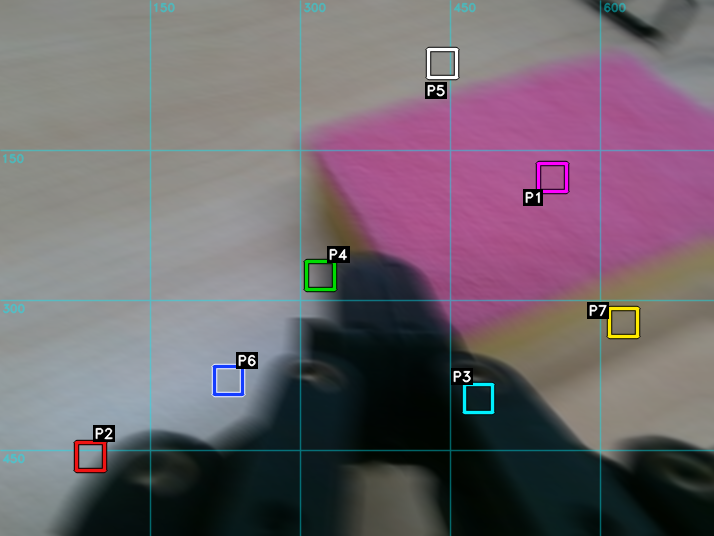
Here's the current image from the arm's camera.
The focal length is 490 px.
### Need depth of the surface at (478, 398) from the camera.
6.8 cm

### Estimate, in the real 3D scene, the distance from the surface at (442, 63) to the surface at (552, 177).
9.9 cm

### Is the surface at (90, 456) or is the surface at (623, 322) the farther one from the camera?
The surface at (623, 322)

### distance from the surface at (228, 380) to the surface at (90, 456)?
3.6 cm

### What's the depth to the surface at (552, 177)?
13.1 cm

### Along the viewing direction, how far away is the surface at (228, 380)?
12.0 cm

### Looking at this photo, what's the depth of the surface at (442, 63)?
20.6 cm

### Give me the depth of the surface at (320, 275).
14.0 cm

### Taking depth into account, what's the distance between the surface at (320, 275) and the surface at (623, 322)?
8.5 cm

